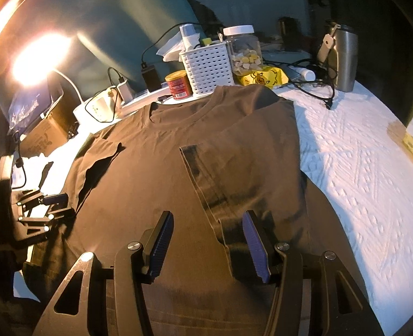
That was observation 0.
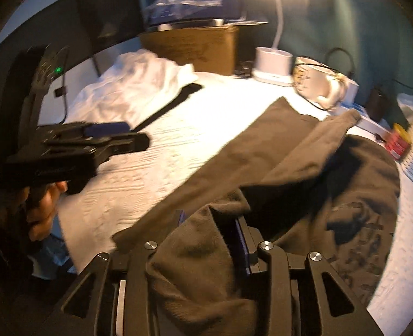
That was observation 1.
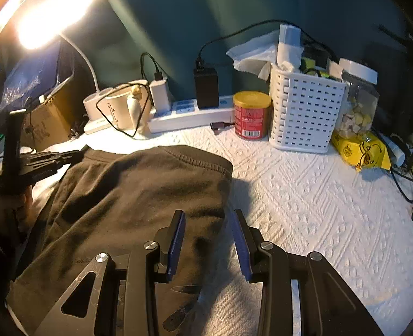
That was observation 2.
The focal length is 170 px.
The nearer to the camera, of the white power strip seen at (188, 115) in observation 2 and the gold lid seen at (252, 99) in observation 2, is the gold lid.
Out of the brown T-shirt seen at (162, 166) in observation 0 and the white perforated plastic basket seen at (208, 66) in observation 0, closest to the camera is the brown T-shirt.
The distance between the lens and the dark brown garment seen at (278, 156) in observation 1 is seven inches.
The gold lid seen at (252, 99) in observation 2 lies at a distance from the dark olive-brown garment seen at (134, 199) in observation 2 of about eight inches.
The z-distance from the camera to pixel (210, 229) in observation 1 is three inches.
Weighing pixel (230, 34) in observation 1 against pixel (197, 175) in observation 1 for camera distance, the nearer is pixel (197, 175) in observation 1.
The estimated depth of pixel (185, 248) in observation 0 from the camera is six inches.
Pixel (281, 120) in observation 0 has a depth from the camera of eight inches.
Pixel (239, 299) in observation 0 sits four inches from the camera.
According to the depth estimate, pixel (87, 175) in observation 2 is seven inches from the camera.
